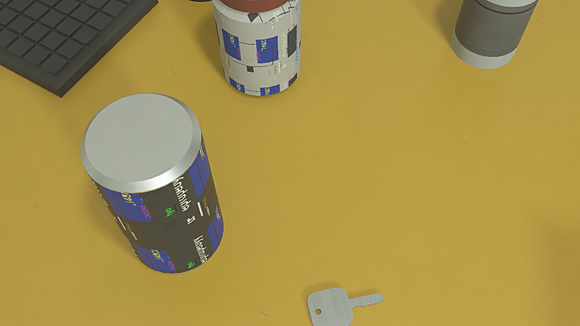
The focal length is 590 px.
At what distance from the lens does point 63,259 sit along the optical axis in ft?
1.353

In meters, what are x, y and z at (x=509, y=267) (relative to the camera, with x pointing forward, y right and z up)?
(0.405, 0.151, -0.072)

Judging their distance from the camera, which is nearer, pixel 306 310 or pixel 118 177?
pixel 118 177

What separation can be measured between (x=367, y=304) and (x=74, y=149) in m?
0.254

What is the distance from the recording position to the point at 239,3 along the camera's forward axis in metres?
0.401

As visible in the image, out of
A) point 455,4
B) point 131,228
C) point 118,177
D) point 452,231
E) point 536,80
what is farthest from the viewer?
point 455,4

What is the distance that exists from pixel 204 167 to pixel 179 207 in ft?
0.087

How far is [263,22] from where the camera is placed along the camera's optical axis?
0.411 metres

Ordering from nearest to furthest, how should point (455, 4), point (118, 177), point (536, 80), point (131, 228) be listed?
point (118, 177) → point (131, 228) → point (536, 80) → point (455, 4)

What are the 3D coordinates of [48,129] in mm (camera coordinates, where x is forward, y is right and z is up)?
(472, -193, 27)

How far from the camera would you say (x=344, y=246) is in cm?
41.5

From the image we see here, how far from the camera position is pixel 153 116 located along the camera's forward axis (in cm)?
32.6

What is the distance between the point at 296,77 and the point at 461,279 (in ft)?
0.673

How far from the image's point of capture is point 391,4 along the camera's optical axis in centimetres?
54.2

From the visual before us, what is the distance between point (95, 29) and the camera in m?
0.510

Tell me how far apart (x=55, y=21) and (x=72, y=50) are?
0.040 meters

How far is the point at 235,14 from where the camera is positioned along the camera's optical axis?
0.412 m

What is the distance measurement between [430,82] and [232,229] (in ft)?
0.683

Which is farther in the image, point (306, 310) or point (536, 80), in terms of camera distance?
point (536, 80)

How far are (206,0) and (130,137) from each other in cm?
26.6

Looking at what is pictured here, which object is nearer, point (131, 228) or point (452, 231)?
point (131, 228)

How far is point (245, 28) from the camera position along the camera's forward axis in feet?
1.367

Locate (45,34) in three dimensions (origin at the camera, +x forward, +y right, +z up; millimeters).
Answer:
(505, -209, 110)
